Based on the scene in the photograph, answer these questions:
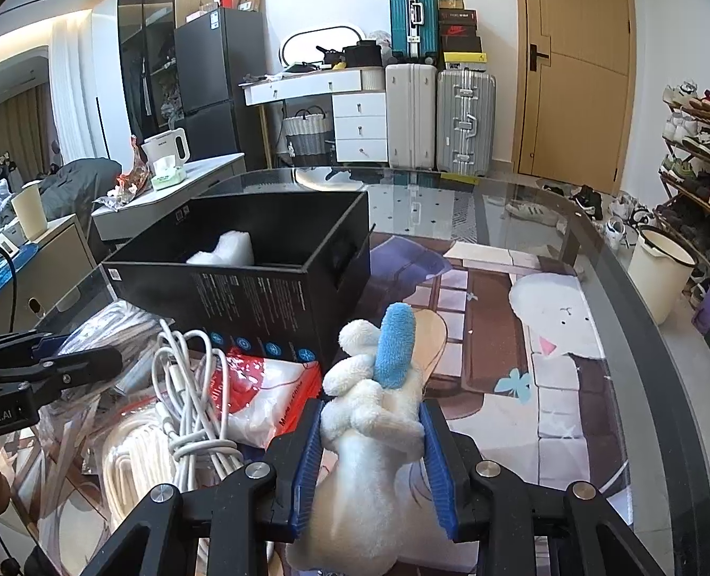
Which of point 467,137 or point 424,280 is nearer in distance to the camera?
point 424,280

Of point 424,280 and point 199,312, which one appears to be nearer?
point 199,312

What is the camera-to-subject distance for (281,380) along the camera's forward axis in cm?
15.9

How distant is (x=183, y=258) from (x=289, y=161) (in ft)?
7.721

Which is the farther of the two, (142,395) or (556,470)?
(142,395)

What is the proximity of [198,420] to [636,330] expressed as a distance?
0.322 metres

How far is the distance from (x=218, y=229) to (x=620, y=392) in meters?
0.353

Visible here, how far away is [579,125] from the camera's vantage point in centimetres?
175.8

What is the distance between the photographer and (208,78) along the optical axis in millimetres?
1858

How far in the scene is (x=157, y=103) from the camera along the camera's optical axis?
213.2cm

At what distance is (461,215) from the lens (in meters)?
0.394

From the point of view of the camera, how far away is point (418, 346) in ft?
0.673

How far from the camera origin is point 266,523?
0.188ft

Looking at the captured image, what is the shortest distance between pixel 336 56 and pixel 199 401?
229.1 centimetres

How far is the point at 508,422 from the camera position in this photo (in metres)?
0.152

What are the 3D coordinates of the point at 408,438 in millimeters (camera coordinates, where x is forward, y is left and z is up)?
(91, -16, -45)

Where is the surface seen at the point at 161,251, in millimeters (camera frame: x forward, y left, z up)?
(251, 170, 37)
